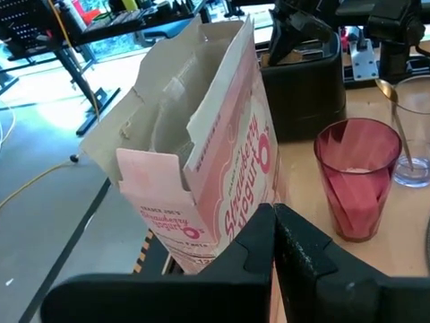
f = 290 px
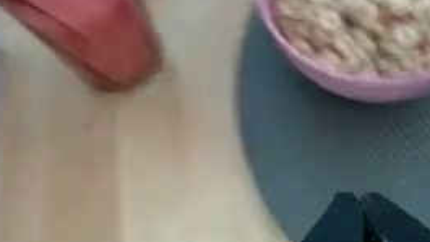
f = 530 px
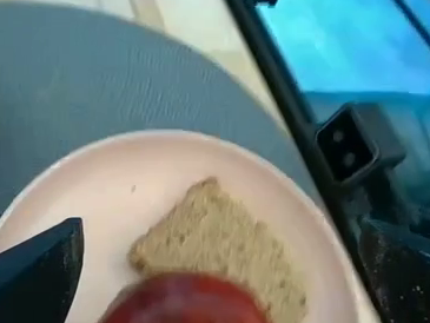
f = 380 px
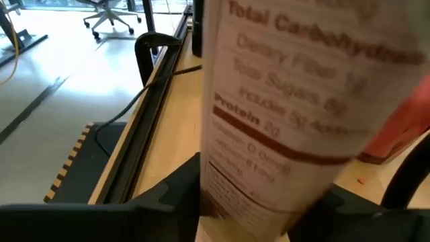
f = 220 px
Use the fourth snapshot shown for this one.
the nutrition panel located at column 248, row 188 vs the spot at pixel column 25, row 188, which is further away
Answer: The spot at pixel column 25, row 188.
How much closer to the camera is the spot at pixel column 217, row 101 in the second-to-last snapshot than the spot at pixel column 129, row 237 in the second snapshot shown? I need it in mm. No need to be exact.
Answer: 54 mm.
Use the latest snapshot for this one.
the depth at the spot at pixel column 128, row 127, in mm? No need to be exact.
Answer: ~245 mm.
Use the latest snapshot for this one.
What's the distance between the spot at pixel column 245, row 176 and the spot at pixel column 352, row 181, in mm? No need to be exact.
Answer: ~204 mm.
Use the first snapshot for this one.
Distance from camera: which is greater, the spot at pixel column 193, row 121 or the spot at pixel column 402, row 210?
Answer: The spot at pixel column 402, row 210.
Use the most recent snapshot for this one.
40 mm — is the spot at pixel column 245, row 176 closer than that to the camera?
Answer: No.
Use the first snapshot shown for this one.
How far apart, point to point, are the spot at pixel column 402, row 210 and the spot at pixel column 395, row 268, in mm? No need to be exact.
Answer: ~92 mm.
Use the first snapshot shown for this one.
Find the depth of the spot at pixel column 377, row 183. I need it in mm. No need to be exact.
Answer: ~287 mm.
